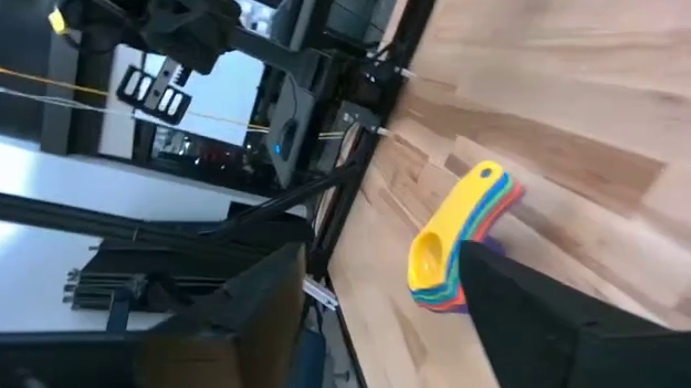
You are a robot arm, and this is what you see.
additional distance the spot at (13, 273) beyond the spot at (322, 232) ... 1931 mm
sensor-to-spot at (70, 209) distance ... 599 mm
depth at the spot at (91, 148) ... 3394 mm
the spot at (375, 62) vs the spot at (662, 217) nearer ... the spot at (662, 217)
